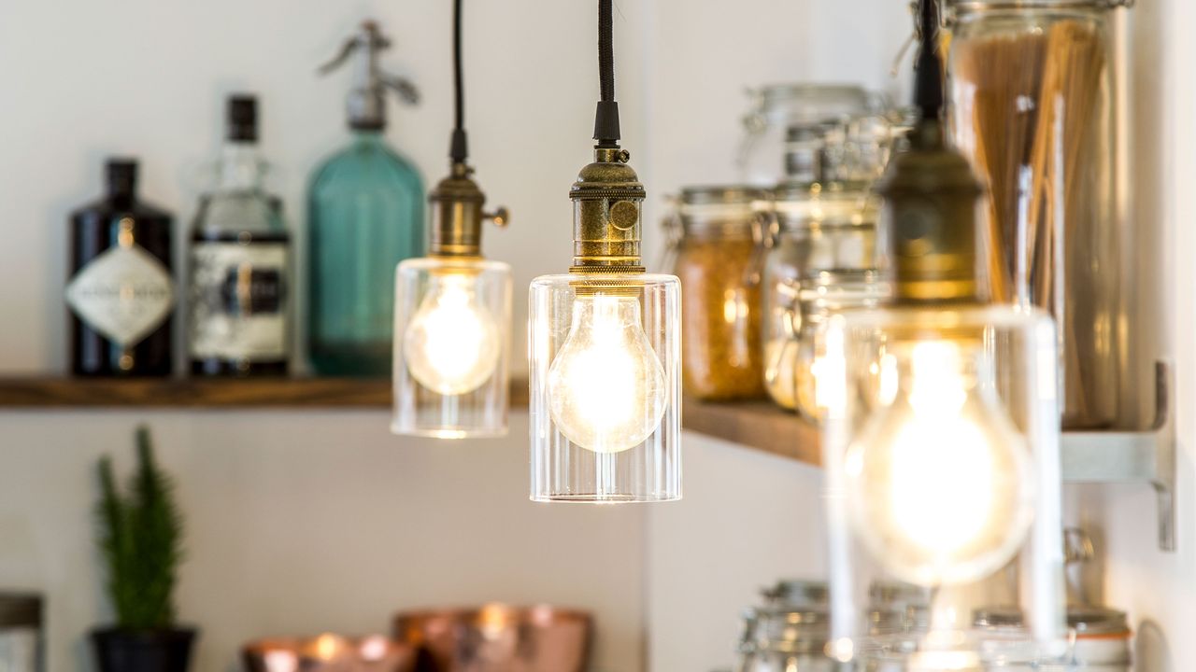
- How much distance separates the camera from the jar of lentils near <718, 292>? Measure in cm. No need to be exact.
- Roughly 160 centimeters
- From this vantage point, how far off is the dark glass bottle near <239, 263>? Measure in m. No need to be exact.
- Roughly 1.88 meters
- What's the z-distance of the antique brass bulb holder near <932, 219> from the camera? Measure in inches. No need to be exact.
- Roughly 34 inches
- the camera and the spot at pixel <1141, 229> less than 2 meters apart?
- Yes
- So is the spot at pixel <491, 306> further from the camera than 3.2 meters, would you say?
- No
